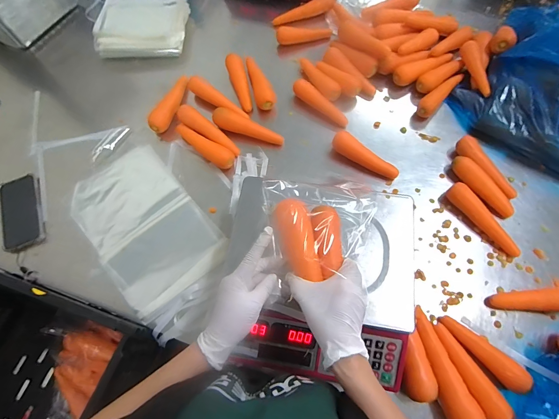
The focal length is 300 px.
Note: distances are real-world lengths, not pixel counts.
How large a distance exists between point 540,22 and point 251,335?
0.892 m

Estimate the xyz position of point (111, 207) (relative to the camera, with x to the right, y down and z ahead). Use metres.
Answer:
(-0.355, -0.003, 0.639)

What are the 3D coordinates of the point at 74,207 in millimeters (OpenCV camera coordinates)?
(-432, -3, 637)

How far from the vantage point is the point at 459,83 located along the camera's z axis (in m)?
0.735

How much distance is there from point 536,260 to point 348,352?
0.478 metres

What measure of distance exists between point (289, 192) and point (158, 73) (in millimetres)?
656

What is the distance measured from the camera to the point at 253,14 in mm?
912

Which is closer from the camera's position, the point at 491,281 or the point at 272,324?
the point at 272,324

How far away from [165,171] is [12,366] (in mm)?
575

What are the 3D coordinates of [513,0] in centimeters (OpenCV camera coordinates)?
(66.4, -59.3, 85.6)

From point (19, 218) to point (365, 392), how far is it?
735 mm

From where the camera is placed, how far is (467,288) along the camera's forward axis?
1.819ft

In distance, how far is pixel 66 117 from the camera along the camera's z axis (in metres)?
0.798

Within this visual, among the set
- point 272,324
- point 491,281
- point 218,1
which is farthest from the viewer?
point 218,1

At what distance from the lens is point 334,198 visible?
0.491 metres

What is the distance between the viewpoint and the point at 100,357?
23.78 inches

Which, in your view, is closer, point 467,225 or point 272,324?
point 272,324

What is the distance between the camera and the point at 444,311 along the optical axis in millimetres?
538

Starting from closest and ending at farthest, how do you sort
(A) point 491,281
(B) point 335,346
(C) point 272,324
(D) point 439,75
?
(B) point 335,346
(C) point 272,324
(A) point 491,281
(D) point 439,75

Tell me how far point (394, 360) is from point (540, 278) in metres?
0.334

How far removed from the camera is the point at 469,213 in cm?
59.7

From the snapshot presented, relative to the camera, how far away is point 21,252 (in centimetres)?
62.0

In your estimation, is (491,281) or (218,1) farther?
(218,1)
